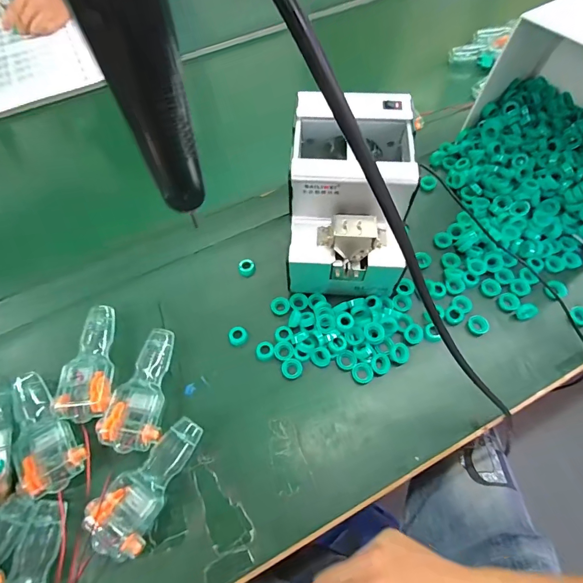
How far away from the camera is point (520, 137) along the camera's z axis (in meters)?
0.510

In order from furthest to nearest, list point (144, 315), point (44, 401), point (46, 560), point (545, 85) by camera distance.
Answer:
1. point (545, 85)
2. point (144, 315)
3. point (44, 401)
4. point (46, 560)

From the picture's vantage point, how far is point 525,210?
488mm

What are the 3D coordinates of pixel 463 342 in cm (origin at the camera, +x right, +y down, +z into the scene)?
(19.8, 5.9, 43.2)

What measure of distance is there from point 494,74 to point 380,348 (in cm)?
38.5

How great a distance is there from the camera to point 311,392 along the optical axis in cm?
40.6

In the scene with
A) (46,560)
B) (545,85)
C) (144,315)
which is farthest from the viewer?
(545,85)

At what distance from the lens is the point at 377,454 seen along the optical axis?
378 mm

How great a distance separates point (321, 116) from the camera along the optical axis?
40.7cm

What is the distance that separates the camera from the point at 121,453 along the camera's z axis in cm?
37.1

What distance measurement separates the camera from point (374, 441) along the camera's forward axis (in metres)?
0.383

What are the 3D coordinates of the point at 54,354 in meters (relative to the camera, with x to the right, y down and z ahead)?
(-0.300, 0.079, 0.476)

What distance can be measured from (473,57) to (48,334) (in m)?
0.855

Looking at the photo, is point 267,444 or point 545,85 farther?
point 545,85

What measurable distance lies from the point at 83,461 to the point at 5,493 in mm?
69

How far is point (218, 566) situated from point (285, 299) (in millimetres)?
271

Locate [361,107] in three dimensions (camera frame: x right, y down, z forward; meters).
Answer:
(0.076, -0.201, 0.409)

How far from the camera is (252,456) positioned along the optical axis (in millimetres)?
377

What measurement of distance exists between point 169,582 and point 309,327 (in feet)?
0.885

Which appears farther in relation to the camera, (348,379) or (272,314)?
(272,314)

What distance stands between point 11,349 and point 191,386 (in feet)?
0.764

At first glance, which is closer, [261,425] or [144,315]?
[261,425]

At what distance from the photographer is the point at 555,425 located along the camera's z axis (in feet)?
4.511
